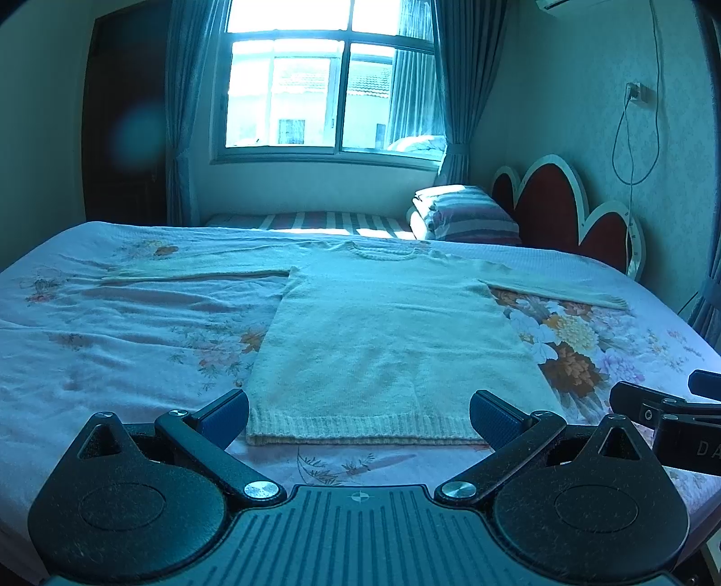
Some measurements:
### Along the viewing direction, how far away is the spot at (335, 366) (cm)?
Roughly 38.8 cm from the viewpoint.

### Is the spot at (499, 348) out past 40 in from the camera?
no

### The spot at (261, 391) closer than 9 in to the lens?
no

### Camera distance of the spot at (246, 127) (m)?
Close to 2.031 m.

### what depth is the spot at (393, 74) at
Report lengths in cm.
It's roughly 191.7 cm from the lens.

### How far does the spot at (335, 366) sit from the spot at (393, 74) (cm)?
The distance is about 231.9 cm.

